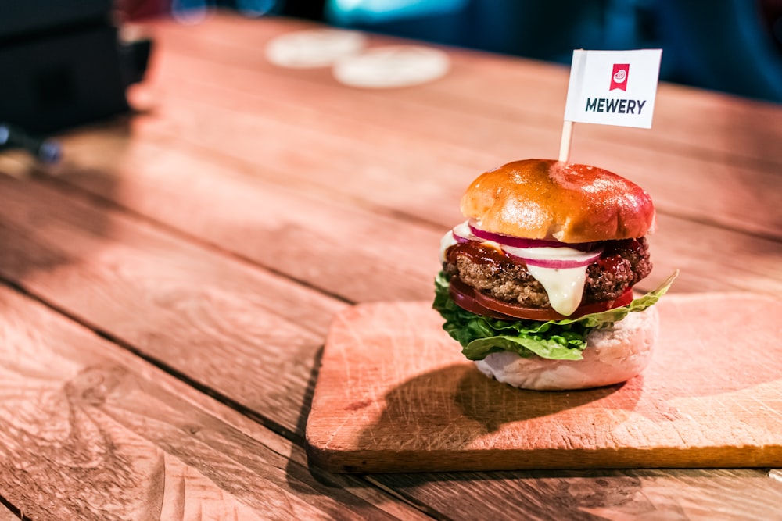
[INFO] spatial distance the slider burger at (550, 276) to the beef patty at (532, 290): 0.4 inches
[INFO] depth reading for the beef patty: 16.2 inches
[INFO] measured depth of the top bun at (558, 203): 15.7 inches
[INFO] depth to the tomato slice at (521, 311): 16.3 inches
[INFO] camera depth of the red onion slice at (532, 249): 16.1 inches
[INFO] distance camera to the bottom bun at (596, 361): 16.3 inches
